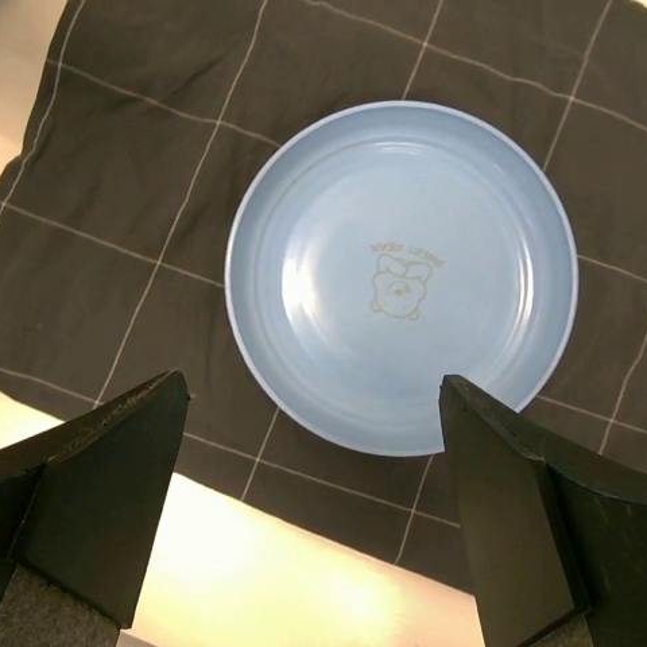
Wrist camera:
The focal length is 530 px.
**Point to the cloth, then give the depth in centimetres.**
x=92, y=177, 30.7 cm

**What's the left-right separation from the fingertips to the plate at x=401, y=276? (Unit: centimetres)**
right 4.7 cm

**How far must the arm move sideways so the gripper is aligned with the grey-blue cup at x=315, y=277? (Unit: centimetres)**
This image doesn't seem to have a grey-blue cup in it.

